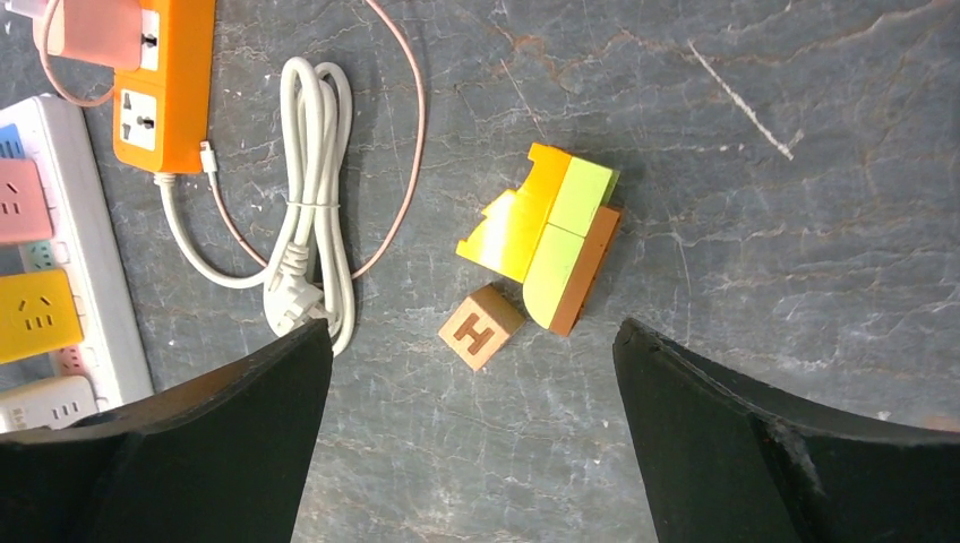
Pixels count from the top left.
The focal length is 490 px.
- How close are the fingertips to the white power strip near column 44, row 136, distance-wise?
- 39.3 cm
- How close are the fingertips to the yellow adapter near column 41, row 330, distance-wise?
- 38.0 cm
- How close are the fingertips to the plug near column 25, row 217, distance-wise?
- 38.9 cm
